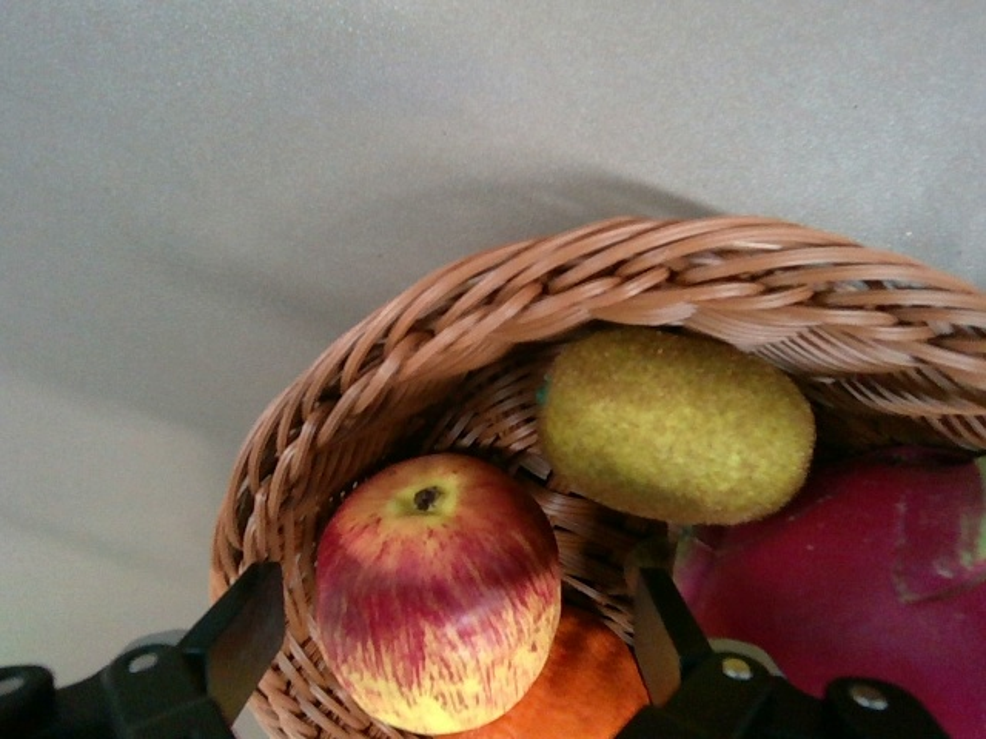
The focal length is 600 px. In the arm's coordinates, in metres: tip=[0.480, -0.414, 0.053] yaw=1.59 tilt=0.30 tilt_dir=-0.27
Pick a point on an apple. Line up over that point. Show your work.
Apple: at (436, 590)
Where the gripper would land: (460, 601)
Gap right in the picture: about -0.002 m
Gap up in the picture: about 0.018 m
Picture right, in the arm's axes = (cos(yaw), sin(yaw)) = (cos(1.59), sin(1.59)) = (-0.019, 1.000)
Picture up, in the arm's axes = (-sin(yaw), cos(yaw)) = (-1.000, -0.019)
Move = gap right * picture right + gap up * picture up = -0.002 * (-0.019, 1.000) + 0.018 * (-1.000, -0.019) = (-0.018, -0.002) m
Target = tip + move = (0.480, -0.414) + (-0.018, -0.002) = (0.462, -0.416) m
Length of the move = sqrt((-0.018)^2 + (-0.002)^2) = 0.018 m
Lined up already (within 0.02 m)? 0.018 < 0.02, so yes
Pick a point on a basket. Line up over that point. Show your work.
Basket: at (464, 330)
Where the gripper would land: (460, 601)
Gap right in the picture: about 0.007 m
Gap up in the picture: about 0.081 m
Picture right, in the arm's axes = (cos(yaw), sin(yaw)) = (cos(1.59), sin(1.59)) = (-0.019, 1.000)
Picture up, in the arm's axes = (-sin(yaw), cos(yaw)) = (-1.000, -0.019)
Move = gap right * picture right + gap up * picture up = 0.007 * (-0.019, 1.000) + 0.081 * (-1.000, -0.019) = (-0.081, 0.005) m
Target = tip + move = (0.480, -0.414) + (-0.081, 0.005) = (0.399, -0.409) m
Length of the move = sqrt((-0.081)^2 + 0.005^2) = 0.081 m
Lined up already (within 0.02 m)? 0.081 >= 0.02, so no
